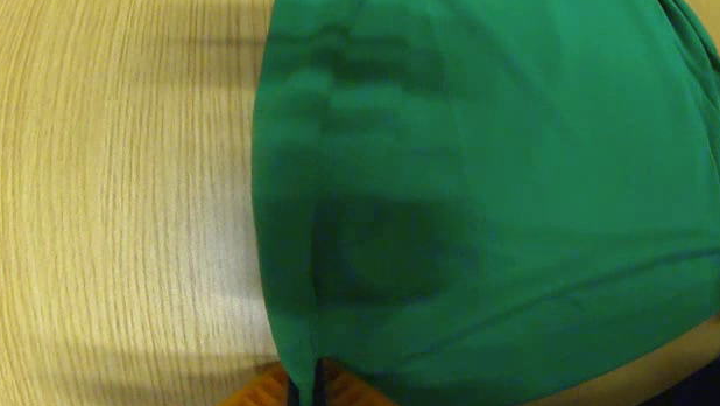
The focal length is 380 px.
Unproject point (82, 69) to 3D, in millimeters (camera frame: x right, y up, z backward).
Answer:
(-114, 65, -115)

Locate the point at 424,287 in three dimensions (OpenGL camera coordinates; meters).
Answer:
(0.025, -0.036, -0.137)

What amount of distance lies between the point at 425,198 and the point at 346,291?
48mm

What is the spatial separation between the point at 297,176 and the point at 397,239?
0.045m

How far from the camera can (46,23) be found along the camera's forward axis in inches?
4.38

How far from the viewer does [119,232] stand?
0.382 ft

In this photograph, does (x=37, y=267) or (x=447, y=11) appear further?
(x=447, y=11)

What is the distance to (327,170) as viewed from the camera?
0.444 ft

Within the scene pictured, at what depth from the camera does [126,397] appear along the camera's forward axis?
4.29 inches

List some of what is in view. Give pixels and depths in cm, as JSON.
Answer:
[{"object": "green knit shirt", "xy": [486, 124], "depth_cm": 14.9}]

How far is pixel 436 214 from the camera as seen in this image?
13.9 cm

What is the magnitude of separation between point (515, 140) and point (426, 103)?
1.75 inches

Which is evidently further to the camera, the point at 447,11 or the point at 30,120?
the point at 447,11

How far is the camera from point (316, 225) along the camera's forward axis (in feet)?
0.442

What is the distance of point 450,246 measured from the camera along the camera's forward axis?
140 mm

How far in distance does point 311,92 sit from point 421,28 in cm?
6.2

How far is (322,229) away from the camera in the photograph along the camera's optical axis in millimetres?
135
